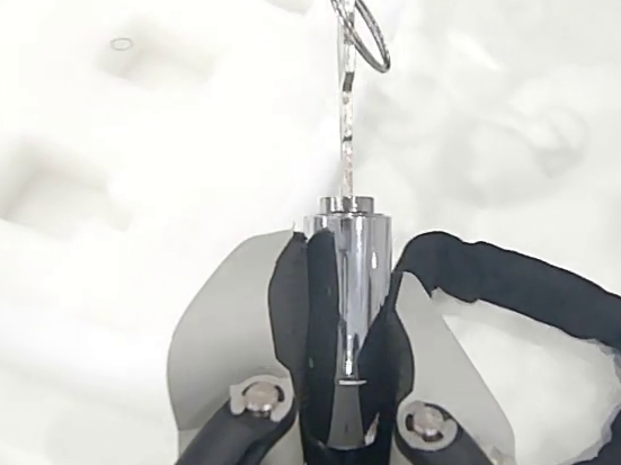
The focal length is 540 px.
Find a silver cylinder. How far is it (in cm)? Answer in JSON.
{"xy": [357, 229], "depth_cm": 10.9}
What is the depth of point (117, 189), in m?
0.22
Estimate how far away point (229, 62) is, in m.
0.27
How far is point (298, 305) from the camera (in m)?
0.10
